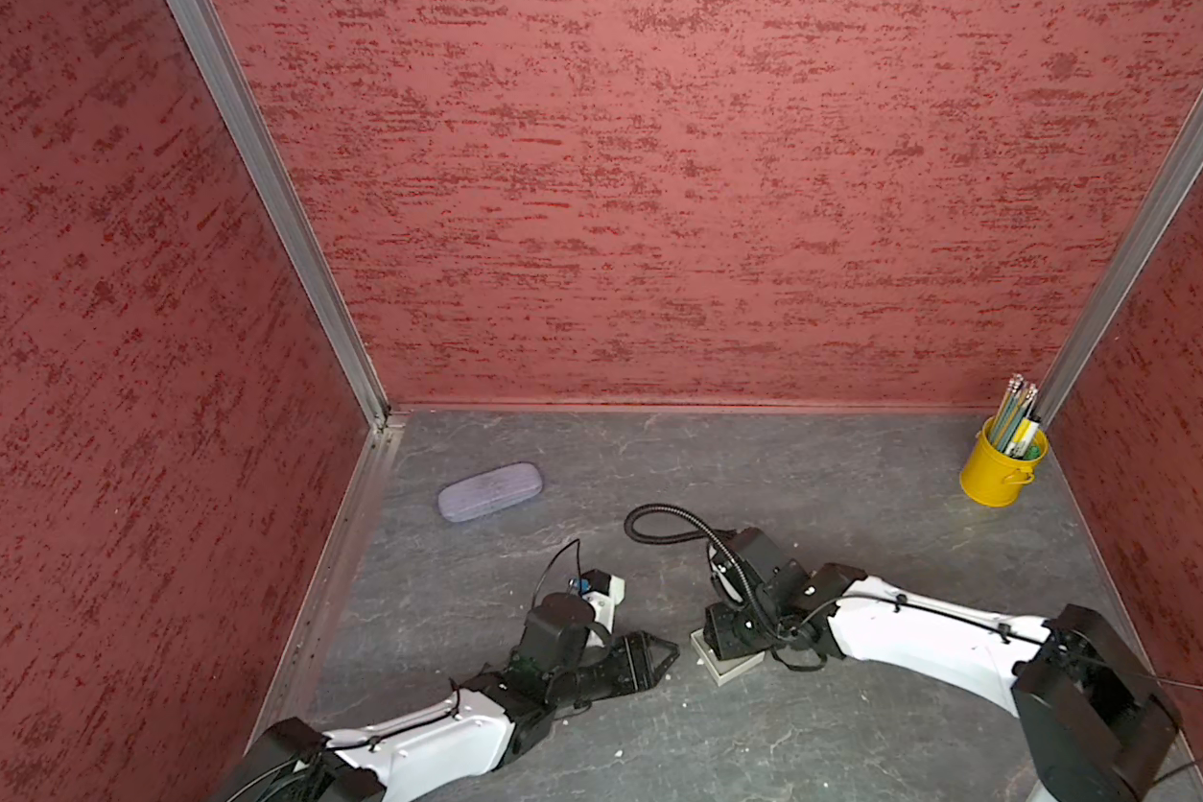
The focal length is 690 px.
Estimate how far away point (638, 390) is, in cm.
124.9
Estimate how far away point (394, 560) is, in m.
1.04
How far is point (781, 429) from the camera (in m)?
1.21
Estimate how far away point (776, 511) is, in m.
1.10
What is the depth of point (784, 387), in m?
1.23
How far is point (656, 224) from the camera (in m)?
0.98
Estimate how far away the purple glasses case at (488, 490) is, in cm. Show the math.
Opposite edges: (435, 507), (542, 472)
Actual span ≈ 17.1 cm
Span in pixels = √((542 − 435)² + (507 − 472)²) = 113 px
Depth = focal length × actual span ÷ span in pixels = 690 × 17.1 ÷ 113 = 104.4 cm
